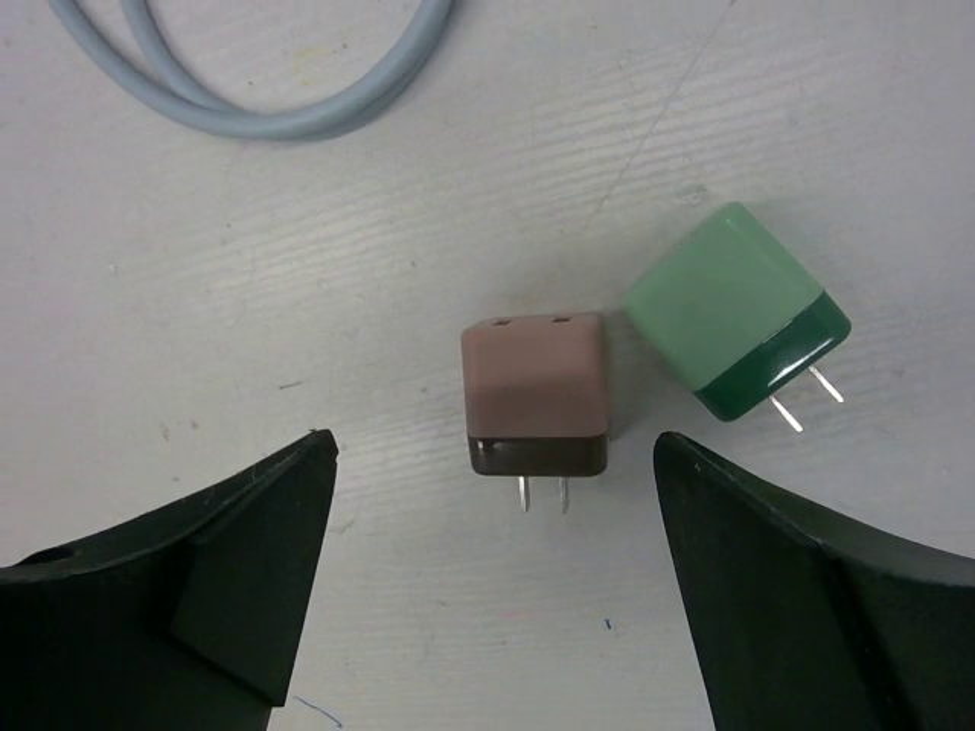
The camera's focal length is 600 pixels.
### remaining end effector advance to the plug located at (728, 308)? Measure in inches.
1in

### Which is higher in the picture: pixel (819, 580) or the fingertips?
the fingertips

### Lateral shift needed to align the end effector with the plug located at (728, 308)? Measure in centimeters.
right 6cm

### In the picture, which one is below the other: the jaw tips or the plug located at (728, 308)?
the jaw tips

